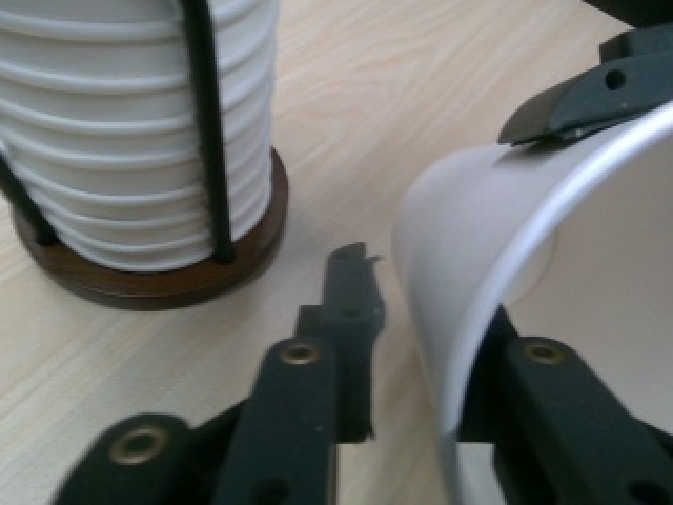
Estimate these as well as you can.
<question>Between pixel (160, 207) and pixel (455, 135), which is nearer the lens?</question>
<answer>pixel (160, 207)</answer>
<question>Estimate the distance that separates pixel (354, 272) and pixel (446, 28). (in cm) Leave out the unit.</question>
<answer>29.6</answer>
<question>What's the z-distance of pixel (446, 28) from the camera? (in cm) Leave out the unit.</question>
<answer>32.8</answer>
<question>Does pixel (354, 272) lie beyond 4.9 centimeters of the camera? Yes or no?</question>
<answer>yes</answer>
